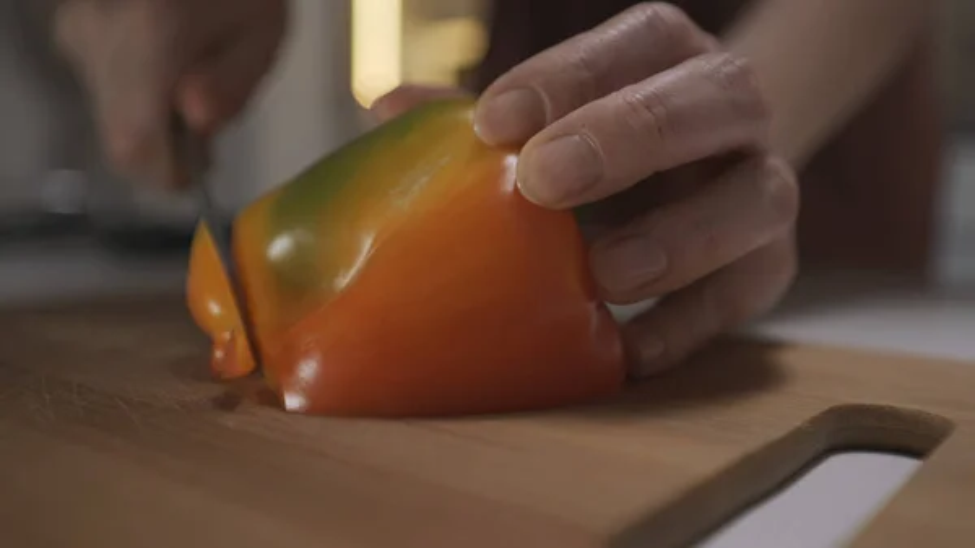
The bell pepper located at (408,282): how wide?
Answer: It's about 8.2 centimeters across.
